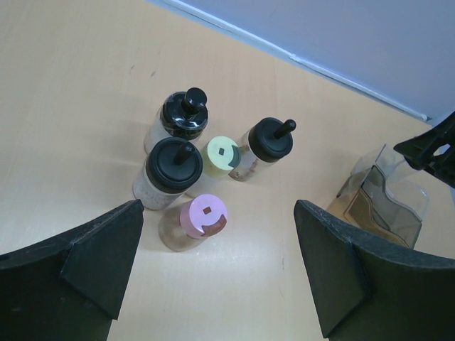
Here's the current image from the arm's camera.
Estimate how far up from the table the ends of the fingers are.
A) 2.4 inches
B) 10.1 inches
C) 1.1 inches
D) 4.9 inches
B
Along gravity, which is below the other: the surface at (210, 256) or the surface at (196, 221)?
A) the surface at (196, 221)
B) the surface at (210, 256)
B
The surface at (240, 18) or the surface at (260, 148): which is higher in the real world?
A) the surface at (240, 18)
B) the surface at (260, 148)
B
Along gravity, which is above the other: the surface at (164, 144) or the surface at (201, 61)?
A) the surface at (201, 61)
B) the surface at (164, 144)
B
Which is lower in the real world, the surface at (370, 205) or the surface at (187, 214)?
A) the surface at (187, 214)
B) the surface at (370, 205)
B
